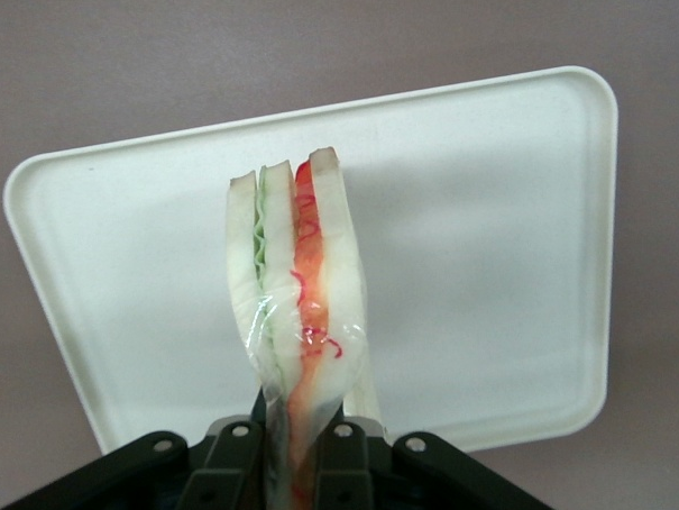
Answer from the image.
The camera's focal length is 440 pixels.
Tell me the distance between the camera and the sandwich at (297, 291). Use centimeters.
13.5 centimetres

Along the viewing direction, how far away is the tray at (480, 230) in centimeters?
29.2 centimetres

How far back from the lens is the point at (537, 229) in centimeters?
29.4 centimetres

